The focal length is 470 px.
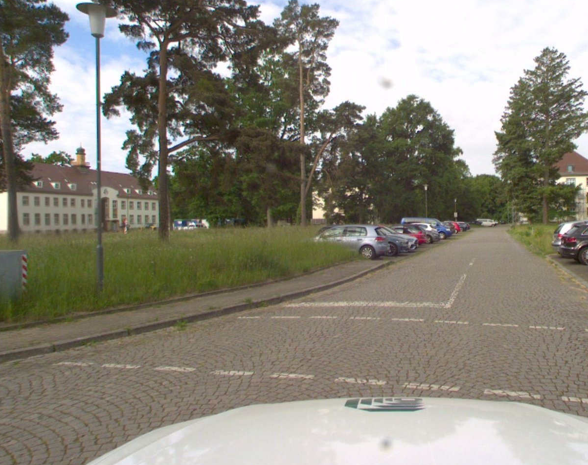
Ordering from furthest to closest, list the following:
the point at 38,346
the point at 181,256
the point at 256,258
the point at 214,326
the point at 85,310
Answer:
the point at 256,258, the point at 181,256, the point at 85,310, the point at 214,326, the point at 38,346

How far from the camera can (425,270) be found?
586 inches

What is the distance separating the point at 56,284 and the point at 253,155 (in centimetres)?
1188

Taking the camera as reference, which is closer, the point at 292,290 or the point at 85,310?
the point at 85,310

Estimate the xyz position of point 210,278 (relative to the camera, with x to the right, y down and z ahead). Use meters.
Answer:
(-1.72, 1.00, 11.05)

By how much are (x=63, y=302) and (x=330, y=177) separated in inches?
2529

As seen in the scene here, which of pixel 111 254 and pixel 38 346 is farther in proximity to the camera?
pixel 111 254

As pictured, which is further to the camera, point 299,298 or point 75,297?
point 299,298

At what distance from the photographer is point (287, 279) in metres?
12.9

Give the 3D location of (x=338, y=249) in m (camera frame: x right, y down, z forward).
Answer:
(1.82, 0.62, 17.95)

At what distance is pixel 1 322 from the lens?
8.10 meters

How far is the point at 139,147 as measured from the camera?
71809 mm

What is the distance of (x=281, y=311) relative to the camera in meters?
9.16

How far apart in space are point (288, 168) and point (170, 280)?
12.9 m

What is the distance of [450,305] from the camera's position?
8.49 metres

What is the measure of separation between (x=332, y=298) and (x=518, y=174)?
73.4m

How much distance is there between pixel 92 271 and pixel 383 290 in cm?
626

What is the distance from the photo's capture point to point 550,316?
7239mm

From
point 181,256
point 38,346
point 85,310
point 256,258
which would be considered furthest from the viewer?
point 256,258

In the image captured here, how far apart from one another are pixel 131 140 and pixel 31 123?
16699mm

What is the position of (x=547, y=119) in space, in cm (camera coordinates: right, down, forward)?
(4213, -1846, 7201)

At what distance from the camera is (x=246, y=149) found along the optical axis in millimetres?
23352

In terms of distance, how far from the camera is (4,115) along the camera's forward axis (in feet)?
178
